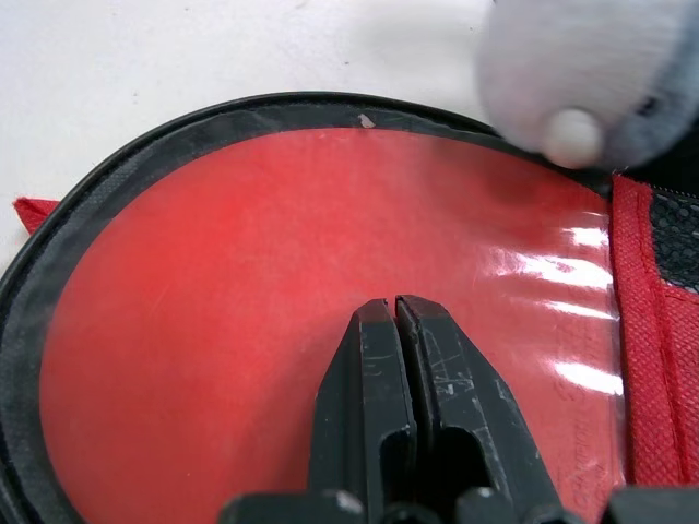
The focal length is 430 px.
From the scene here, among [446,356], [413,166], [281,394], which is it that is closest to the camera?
[446,356]

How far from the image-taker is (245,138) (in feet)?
0.462

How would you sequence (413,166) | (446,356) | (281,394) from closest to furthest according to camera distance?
(446,356) → (281,394) → (413,166)

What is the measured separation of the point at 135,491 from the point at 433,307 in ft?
0.234

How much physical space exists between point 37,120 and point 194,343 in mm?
125

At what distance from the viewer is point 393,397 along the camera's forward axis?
0.209 ft

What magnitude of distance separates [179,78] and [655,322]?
0.196m

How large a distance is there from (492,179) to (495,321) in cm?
4.9

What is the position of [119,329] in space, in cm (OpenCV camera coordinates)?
(-5.6, 1.6, 10.4)

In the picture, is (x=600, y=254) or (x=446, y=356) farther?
(x=600, y=254)

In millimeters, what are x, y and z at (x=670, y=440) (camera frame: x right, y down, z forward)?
(70, 39, 93)

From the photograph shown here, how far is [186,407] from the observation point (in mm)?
95

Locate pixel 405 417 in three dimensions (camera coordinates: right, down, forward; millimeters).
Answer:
(8, 22, 61)

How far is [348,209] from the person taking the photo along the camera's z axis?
0.129m

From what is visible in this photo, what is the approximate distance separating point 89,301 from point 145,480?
4.7 cm

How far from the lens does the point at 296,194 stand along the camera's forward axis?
130 mm

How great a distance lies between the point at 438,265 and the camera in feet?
0.392

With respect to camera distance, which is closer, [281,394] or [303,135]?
[281,394]

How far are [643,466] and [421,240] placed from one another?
2.92 inches

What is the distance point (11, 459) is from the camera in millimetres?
86

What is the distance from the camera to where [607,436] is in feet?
0.317

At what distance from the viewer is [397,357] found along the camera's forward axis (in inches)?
2.82

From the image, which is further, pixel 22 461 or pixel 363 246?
pixel 363 246
